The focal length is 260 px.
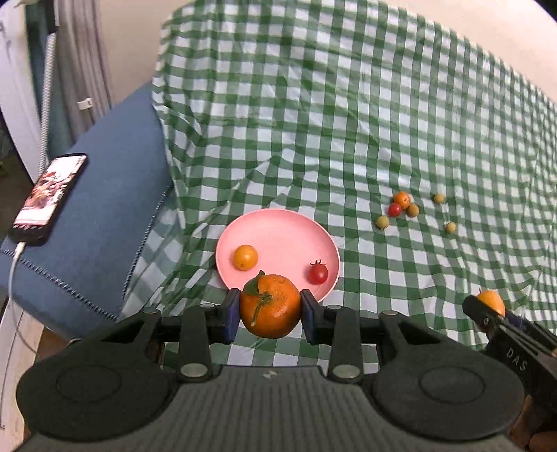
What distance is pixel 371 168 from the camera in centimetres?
60.2

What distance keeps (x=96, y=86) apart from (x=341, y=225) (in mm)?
958

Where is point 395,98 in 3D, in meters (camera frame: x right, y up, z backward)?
(0.330, 0.356, -0.567)

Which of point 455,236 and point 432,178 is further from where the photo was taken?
point 432,178

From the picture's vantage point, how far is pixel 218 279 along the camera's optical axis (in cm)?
38.8

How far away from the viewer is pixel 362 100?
57.2 centimetres

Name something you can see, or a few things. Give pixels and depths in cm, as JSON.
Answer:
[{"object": "red cherry tomato", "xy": [394, 209], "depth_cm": 51.2}, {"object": "lit screen", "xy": [50, 198], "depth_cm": 24.0}, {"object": "shallow round pink plastic plate", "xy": [279, 240], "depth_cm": 44.8}, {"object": "dull yellow round fruit", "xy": [413, 209], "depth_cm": 51.8}, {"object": "green-and-white checked tablecloth", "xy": [348, 114], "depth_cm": 57.8}, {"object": "dark calyx", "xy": [317, 264], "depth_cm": 40.3}]

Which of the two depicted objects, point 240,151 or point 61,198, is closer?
point 61,198

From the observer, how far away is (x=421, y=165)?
585 millimetres

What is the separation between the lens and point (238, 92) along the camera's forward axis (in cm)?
56.3

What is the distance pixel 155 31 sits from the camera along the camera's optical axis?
62.6cm

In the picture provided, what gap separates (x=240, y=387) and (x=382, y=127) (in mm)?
675

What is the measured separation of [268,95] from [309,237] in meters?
0.374

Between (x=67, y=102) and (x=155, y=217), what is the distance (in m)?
0.587

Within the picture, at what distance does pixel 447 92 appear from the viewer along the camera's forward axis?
54.0 centimetres

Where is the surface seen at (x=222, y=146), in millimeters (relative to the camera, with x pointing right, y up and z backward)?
(-112, 197, -565)

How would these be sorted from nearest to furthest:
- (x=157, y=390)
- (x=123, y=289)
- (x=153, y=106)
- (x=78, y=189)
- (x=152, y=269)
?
(x=157, y=390) < (x=78, y=189) < (x=123, y=289) < (x=152, y=269) < (x=153, y=106)

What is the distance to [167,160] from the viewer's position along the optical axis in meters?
0.419
